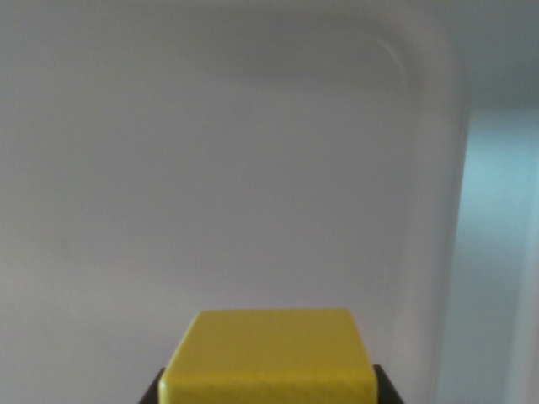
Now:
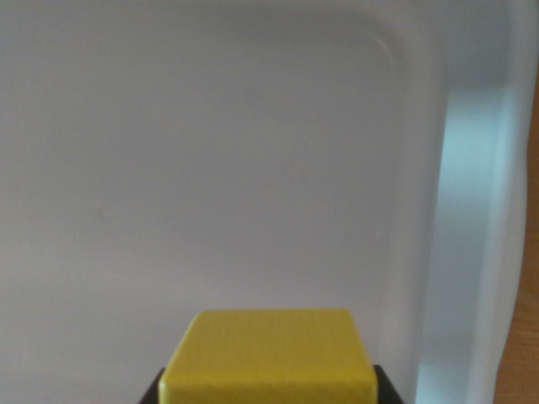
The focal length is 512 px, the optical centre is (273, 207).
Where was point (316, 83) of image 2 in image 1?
[315, 94]
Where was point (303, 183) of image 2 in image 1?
[300, 210]
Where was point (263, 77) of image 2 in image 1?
[254, 86]
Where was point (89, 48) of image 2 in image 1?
[52, 52]
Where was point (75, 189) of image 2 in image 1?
[36, 215]
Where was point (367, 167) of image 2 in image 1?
[375, 192]
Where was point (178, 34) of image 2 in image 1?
[154, 35]
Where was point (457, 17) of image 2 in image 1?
[483, 17]
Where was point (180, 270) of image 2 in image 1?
[158, 308]
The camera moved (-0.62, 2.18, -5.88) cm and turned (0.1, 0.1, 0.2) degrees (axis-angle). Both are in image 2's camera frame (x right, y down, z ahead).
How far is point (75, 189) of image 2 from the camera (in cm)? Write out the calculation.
Same point in image 1: (36, 215)
Lens distortion: small
Without the rotation = (36, 215) rotated by (-0.1, -0.1, -0.2) degrees = (35, 217)
Shift in x = 35 − 75 = -40 px
Pixels from centre = 35 − 273 = -238 px
Depth = (focal length × move right − pixels from centre × move ahead) / shift = (512 × (-0.62) − (-238) × (-5.88)) / (-40) = (-317.44 − 1399.44) / (-40) = -1716.88 / (-40) = 42.9 cm
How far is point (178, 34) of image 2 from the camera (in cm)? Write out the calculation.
Same point in image 1: (154, 35)
Lens distortion: small
Without the rotation = (154, 35) rotated by (-0.1, -0.1, -0.2) degrees = (153, 36)
Shift in x = 153 − 178 = -25 px
Pixels from centre = 153 − 273 = -120 px
Depth = (focal length × move right − pixels from centre × move ahead) / shift = (512 × (-0.62) − (-120) × (-5.88)) / (-25) = (-317.44 − 705.6) / (-25) = -1023.04 / (-25) = 40.9 cm
